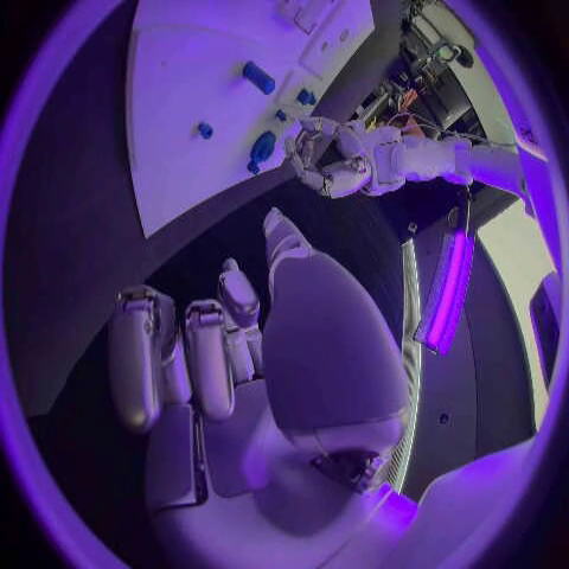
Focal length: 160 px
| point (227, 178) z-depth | 27.6 centimetres |
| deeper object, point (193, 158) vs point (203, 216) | point (203, 216) |
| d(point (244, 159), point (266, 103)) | 10.3 centimetres |
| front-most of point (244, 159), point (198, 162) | point (198, 162) |
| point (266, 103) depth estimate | 18.9 centimetres |
